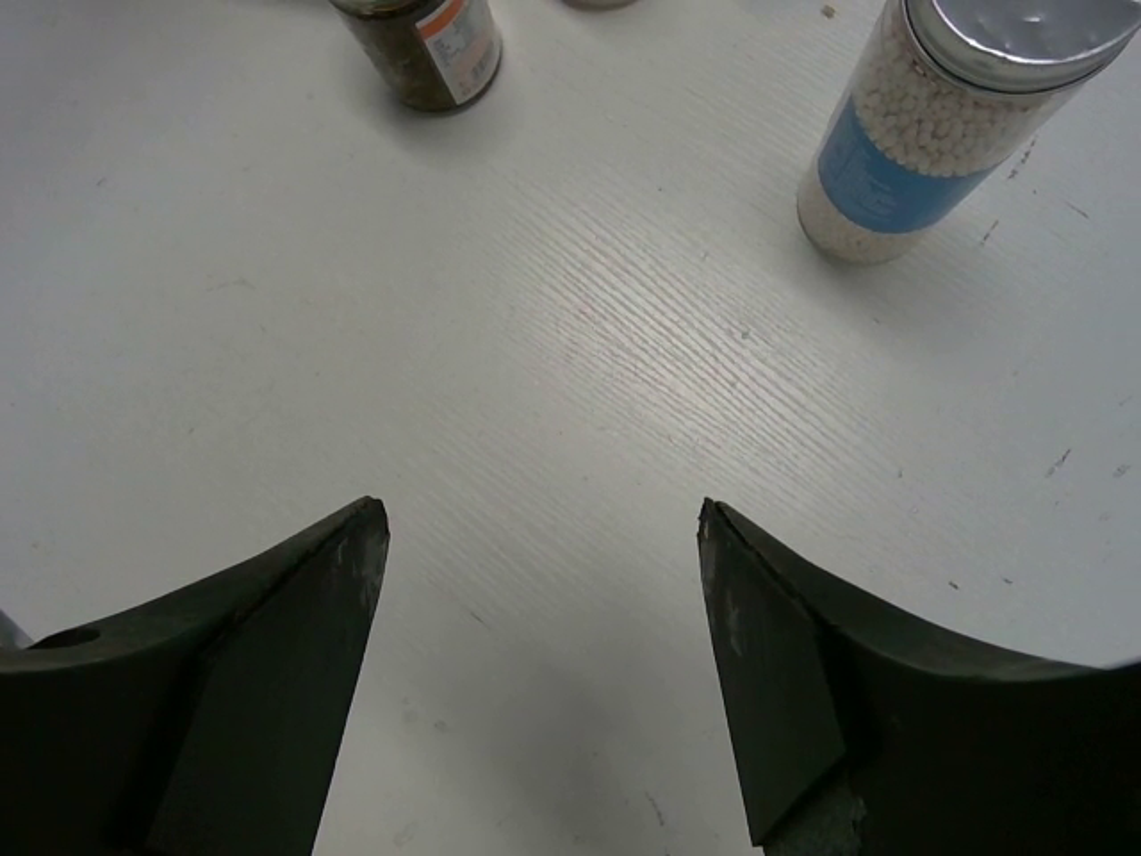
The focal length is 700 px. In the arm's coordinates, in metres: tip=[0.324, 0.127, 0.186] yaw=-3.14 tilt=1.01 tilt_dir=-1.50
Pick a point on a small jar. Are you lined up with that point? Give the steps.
Small jar: at (956, 79)
Spot straight below the gripper: (601, 521)
Gap right in the image ~ 0.103 m
Gap up in the image ~ 0.115 m
Image right, in the arm's axes = (cos(yaw), sin(yaw)) = (cos(-3.14), sin(-3.14)) = (-1.000, -0.002)
Image up, in the arm's axes = (-sin(yaw), cos(yaw)) = (0.002, -1.000)
Move = gap right * image right + gap up * image up = 0.103 * (-1.000, -0.002) + 0.115 * (0.002, -1.000) = (-0.103, -0.115) m
Target = tip + move = (0.324, 0.127) + (-0.103, -0.115) = (0.221, 0.012) m
Length of the move = sqrt((-0.103)**2 + (-0.115)**2) = 0.154 m
Lined up (within 0.02 m)? 0.154 >= 0.02, so no
